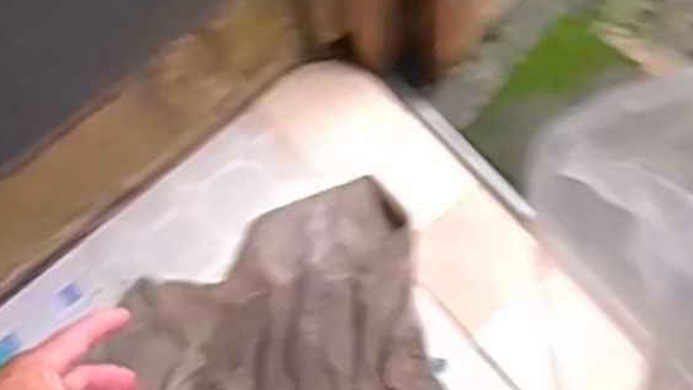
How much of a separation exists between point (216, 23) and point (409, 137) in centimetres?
33.3

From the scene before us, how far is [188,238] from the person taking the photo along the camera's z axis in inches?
52.36

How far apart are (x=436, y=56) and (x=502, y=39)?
8.59 inches

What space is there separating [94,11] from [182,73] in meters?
0.215

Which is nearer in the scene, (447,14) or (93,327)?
(93,327)

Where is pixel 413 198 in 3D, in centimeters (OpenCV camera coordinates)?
(9.5, 0.4, 133.5)

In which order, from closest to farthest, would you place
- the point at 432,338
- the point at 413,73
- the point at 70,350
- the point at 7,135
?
the point at 70,350
the point at 7,135
the point at 432,338
the point at 413,73

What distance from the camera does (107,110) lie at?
1.141m

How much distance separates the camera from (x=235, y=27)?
1.194m

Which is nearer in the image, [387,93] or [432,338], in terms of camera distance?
[432,338]

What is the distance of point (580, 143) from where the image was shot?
633 millimetres

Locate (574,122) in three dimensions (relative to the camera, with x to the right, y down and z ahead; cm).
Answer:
(15.5, -4.9, 63.8)

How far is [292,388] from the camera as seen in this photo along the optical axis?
4.042ft

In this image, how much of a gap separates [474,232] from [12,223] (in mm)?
593

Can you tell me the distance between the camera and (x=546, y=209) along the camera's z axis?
2.273 ft

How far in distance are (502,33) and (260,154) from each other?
0.460 metres

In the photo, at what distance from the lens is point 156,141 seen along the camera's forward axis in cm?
127.6

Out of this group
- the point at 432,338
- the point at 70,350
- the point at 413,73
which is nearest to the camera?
the point at 70,350

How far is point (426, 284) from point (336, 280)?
0.448ft

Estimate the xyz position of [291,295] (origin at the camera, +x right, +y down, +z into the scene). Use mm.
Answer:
(-71, 133, 1270)

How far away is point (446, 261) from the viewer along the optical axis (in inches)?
52.08

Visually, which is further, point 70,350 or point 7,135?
point 7,135

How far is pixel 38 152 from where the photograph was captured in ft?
3.660
